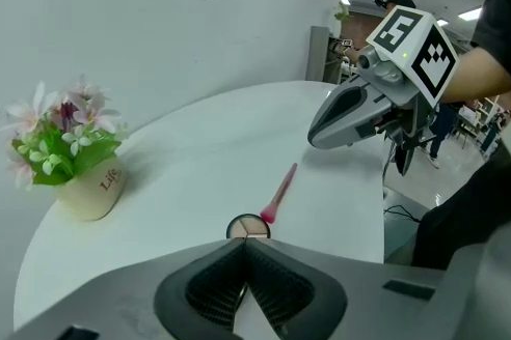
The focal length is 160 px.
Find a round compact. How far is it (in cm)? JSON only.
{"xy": [245, 226], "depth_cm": 16.9}
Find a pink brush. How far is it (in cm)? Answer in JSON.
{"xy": [269, 213], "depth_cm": 19.3}
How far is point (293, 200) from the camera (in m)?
0.210
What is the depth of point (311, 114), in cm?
39.8
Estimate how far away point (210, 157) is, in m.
0.284
